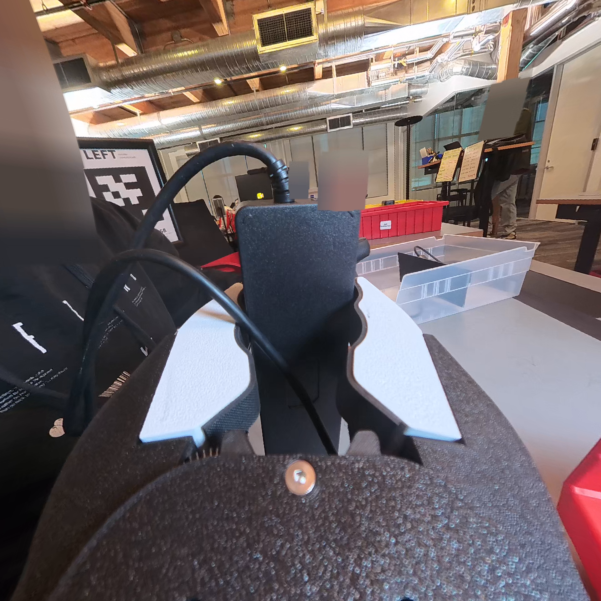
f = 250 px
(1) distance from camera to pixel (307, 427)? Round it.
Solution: About 13 cm.
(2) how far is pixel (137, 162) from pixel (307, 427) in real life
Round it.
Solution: About 87 cm.
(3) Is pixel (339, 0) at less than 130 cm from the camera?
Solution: No.
